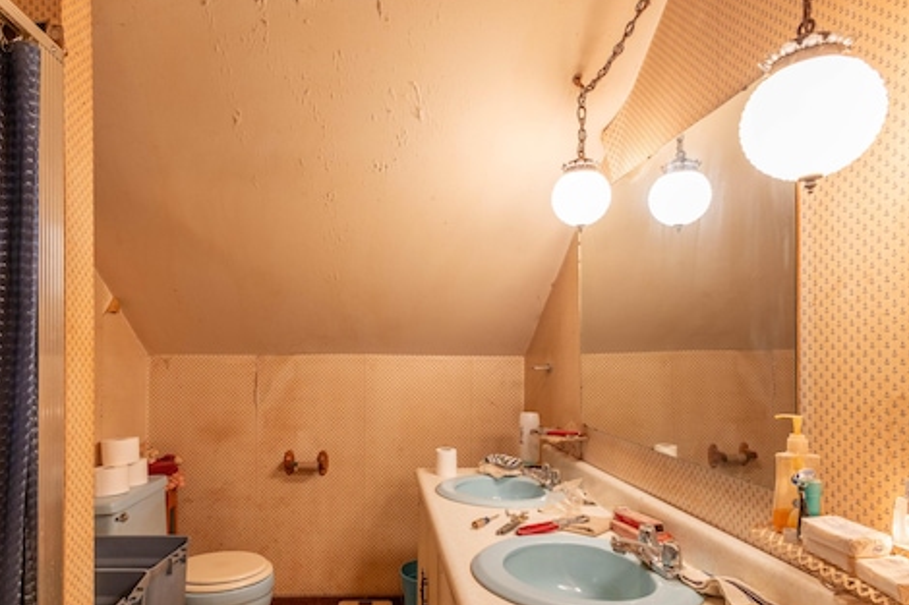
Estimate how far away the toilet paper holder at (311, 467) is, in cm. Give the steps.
Endpoints: (281, 463), (329, 463)
Actual size ≈ 25.8 cm
Size in the image = 329 - 281 = 48 px
Focal length ≈ 530 px
Depth = focal length × actual size / size in the image = 530 × 25.8 / 48 = 284.9 cm
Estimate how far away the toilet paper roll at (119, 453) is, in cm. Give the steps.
Endpoints: (99, 451), (140, 451)
Actual size ≈ 17.4 cm
Size in the image = 140 - 99 = 41 px
Depth = focal length × actual size / size in the image = 530 × 17.4 / 41 = 224.9 cm
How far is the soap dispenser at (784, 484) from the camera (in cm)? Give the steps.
Endpoints: (798, 413), (794, 528)
Actual size ≈ 21.5 cm
Size in the image = √((798 - 794)² + (528 - 413)²) = 115 px
Depth = focal length × actual size / size in the image = 530 × 21.5 / 115 = 99.1 cm
